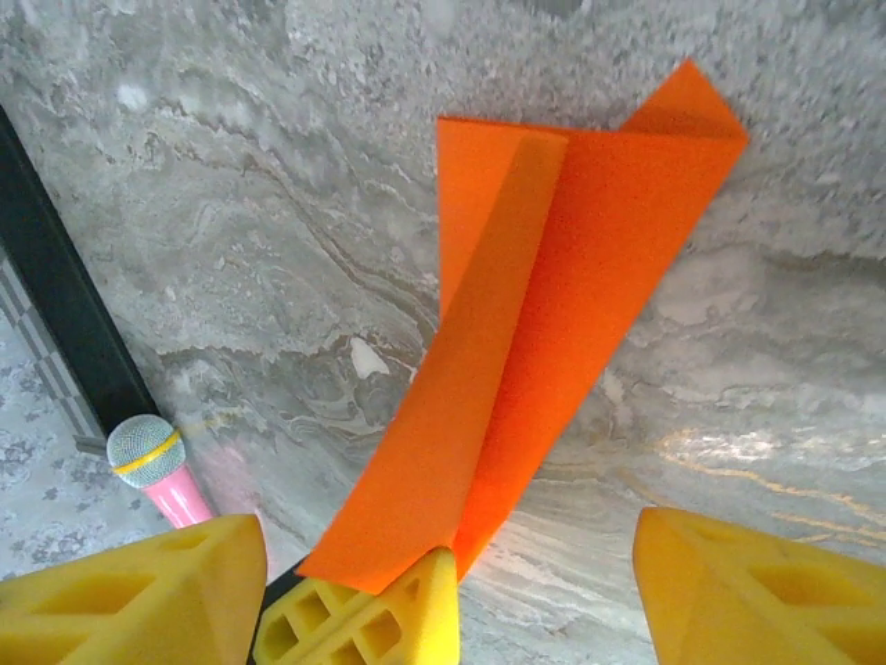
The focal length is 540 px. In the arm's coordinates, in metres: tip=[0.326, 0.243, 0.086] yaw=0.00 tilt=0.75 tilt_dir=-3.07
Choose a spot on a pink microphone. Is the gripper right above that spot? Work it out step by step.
Pink microphone: at (155, 464)
Spot straight below the gripper: (633, 373)
Offset right in the picture ≈ -0.333 m
Offset up in the picture ≈ -0.198 m
Picture right, in the arm's axes = (cos(yaw), sin(yaw)) = (cos(0.00), sin(0.00)) = (1.000, 0.000)
Picture up, in the arm's axes = (-sin(yaw), cos(yaw)) = (0.000, 1.000)
Move = offset right × picture right + offset up × picture up = -0.333 × (1.000, 0.000) + (-0.198) × (0.000, 1.000) = (-0.333, -0.198) m
Goal = tip + move = (0.326, 0.243) + (-0.333, -0.198) = (-0.007, 0.045) m
Distance to move = √((-0.333)² + (-0.198)²) = 0.387 m
Lined up (within 0.02 m)? 0.387 ≥ 0.02, so no
